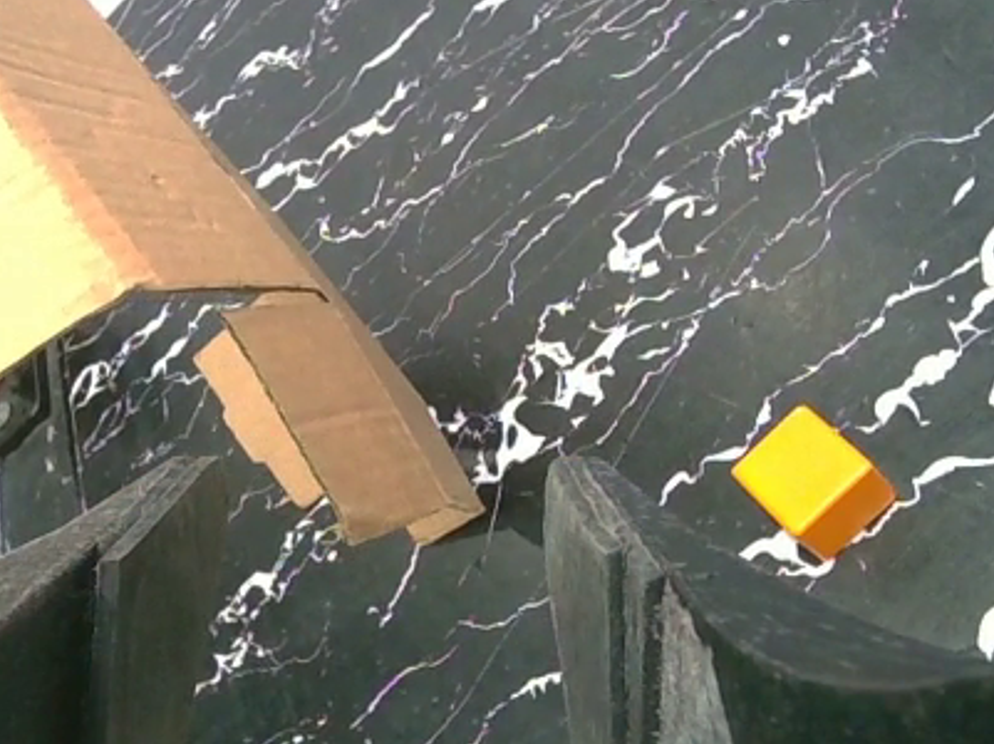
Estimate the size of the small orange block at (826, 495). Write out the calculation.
Actual span ≈ 3.8 cm
Edges: (765, 434), (862, 530)
Span in the image = √((862 - 765)² + (530 - 434)²) = 136 px
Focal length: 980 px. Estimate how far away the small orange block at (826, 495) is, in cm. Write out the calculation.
Depth = focal length × actual span / span in the image = 980 × 3.8 / 136 = 27.4 cm
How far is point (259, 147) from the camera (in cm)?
57.8
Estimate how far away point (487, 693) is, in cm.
33.8
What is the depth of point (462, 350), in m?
0.411
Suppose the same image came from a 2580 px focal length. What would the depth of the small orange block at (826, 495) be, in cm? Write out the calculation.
Depth = focal length × actual span / span in the image = 2580 × 3.8 / 136 = 72.1 cm
